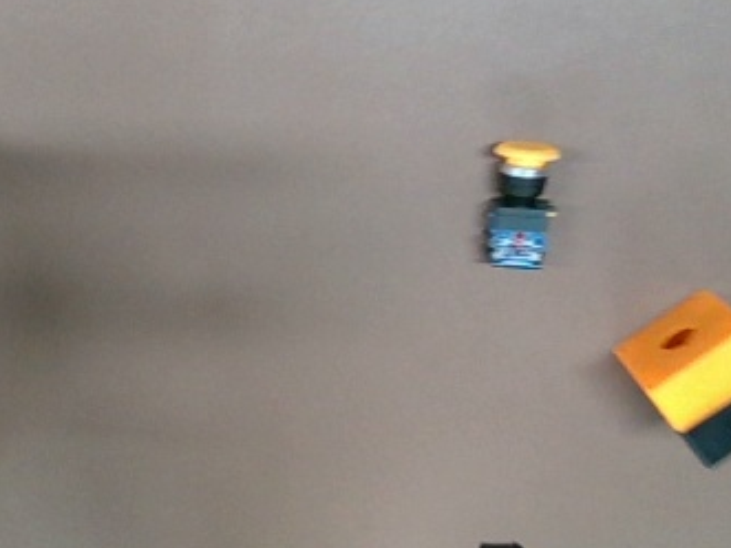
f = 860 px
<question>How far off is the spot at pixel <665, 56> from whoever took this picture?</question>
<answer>21.4 in.</answer>
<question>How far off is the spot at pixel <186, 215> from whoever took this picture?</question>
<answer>22.5 in.</answer>
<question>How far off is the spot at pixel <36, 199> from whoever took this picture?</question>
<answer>22.3 in.</answer>
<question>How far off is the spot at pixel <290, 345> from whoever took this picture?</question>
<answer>23.5 in.</answer>
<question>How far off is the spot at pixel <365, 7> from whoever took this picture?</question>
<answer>21.0 in.</answer>
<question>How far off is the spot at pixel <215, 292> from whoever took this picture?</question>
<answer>23.1 in.</answer>
